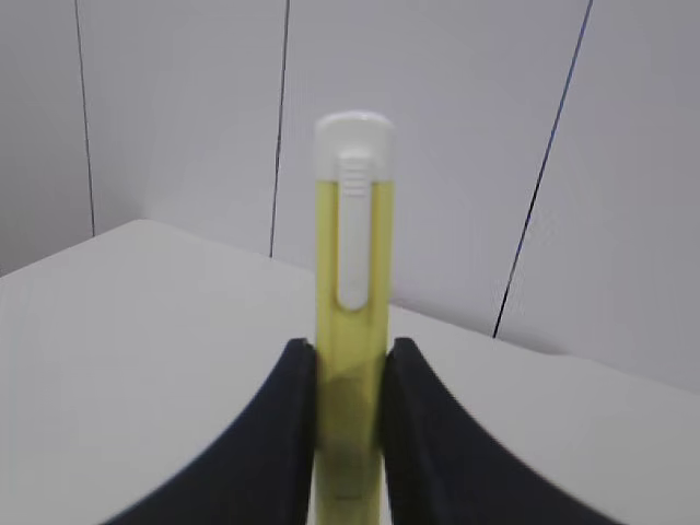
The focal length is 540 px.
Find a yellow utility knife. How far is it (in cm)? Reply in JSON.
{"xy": [353, 142], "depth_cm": 9.7}
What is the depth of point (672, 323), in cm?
74.1
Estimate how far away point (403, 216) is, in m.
0.84
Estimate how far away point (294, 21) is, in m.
0.78
